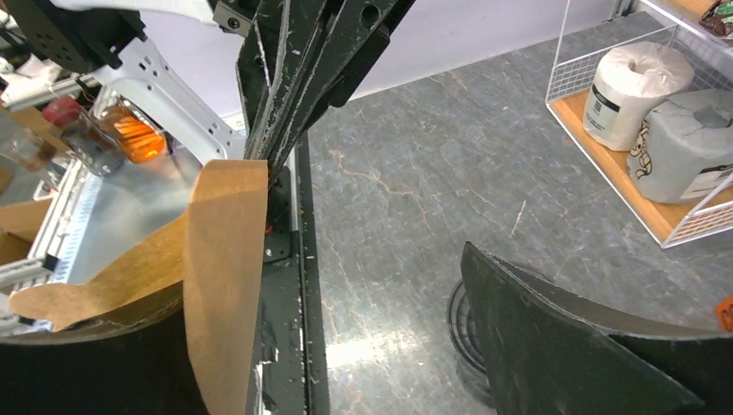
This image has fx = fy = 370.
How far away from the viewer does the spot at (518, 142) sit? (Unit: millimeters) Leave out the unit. 625
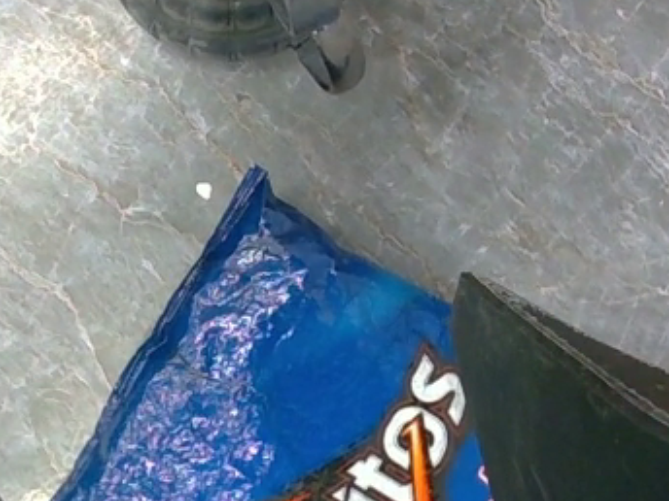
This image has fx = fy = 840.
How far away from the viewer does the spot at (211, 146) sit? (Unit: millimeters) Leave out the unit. 359
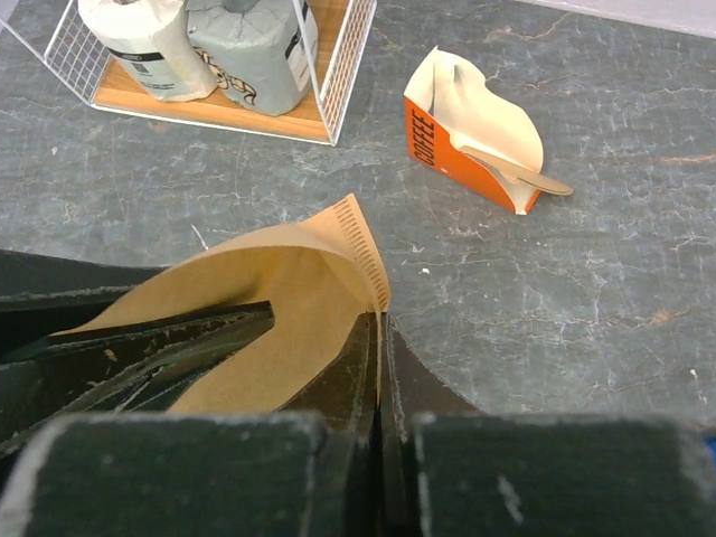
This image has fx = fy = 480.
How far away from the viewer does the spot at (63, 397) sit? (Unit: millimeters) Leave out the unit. 94
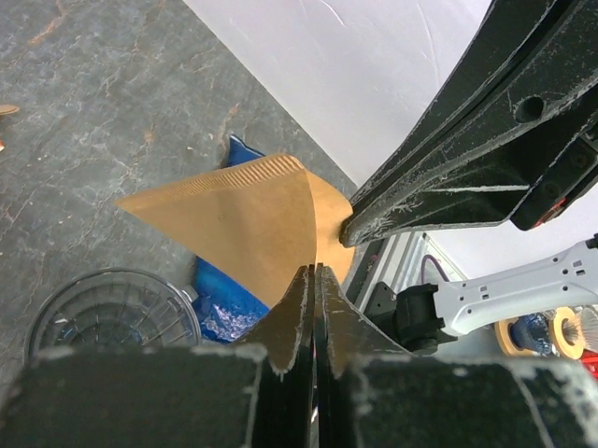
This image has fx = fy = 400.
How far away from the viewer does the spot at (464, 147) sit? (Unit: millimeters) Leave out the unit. 137
